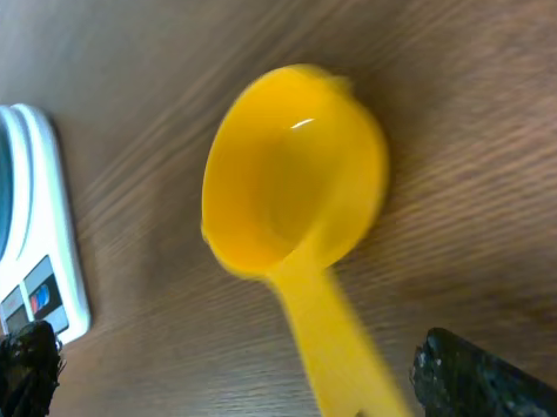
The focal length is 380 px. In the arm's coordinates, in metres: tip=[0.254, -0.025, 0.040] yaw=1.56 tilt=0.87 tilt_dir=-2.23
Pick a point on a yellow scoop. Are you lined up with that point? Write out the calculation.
Yellow scoop: at (294, 195)
Spot straight below the gripper: (349, 309)
Gap right in the image ≈ -0.019 m
Gap up in the image ≈ 0.041 m
Image right, in the arm's axes = (cos(yaw), sin(yaw)) = (cos(1.56), sin(1.56)) = (0.011, 1.000)
Image up, in the arm's axes = (-sin(yaw), cos(yaw)) = (-1.000, 0.011)
Move = gap right × image right + gap up × image up = -0.019 × (0.011, 1.000) + 0.041 × (-1.000, 0.011) = (-0.041, -0.019) m
Target = tip + move = (0.254, -0.025) + (-0.041, -0.019) = (0.213, -0.044) m
Length of the move = √((-0.041)² + (-0.019)²) = 0.045 m
Lined up (within 0.02 m)? 0.045 ≥ 0.02, so no
